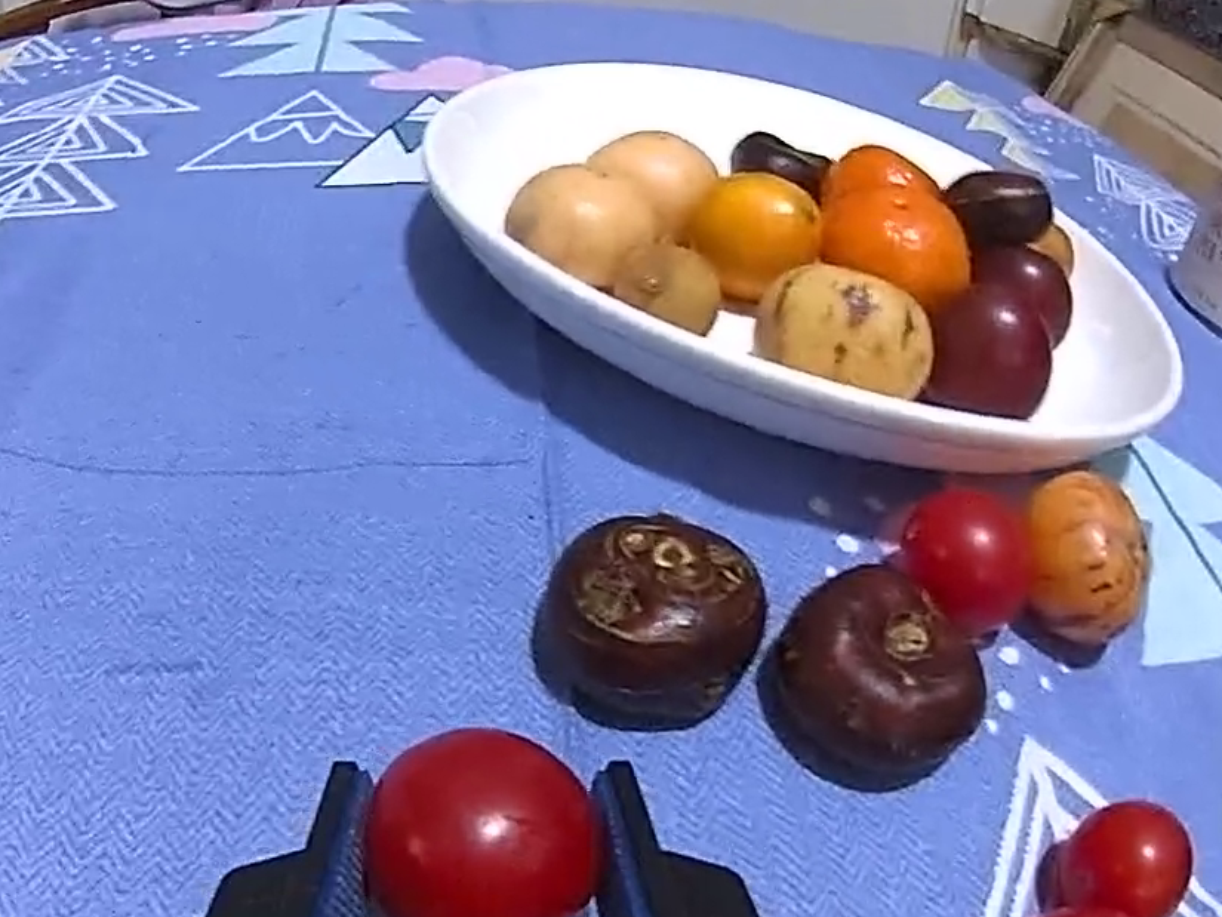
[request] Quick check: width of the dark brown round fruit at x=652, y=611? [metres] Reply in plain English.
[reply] To fit around the dark brown round fruit at x=652, y=611, the fingers should spread 0.039 metres.
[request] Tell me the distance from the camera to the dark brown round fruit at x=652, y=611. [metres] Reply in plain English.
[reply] From the look of it, the dark brown round fruit at x=652, y=611 is 0.155 metres from the camera.
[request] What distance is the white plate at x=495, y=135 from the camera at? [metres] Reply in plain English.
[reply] The white plate at x=495, y=135 is at a depth of 0.287 metres.
